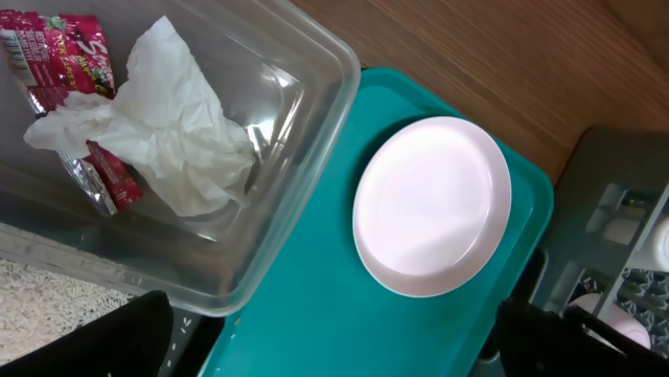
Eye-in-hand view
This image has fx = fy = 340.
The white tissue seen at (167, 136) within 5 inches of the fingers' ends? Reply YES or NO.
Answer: NO
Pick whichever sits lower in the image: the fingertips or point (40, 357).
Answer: point (40, 357)
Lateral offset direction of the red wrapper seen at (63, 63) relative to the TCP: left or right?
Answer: left
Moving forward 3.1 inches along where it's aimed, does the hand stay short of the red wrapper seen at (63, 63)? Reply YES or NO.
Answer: YES
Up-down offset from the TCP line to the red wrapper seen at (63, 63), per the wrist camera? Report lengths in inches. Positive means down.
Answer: -2
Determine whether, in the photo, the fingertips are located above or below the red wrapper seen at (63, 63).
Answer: below
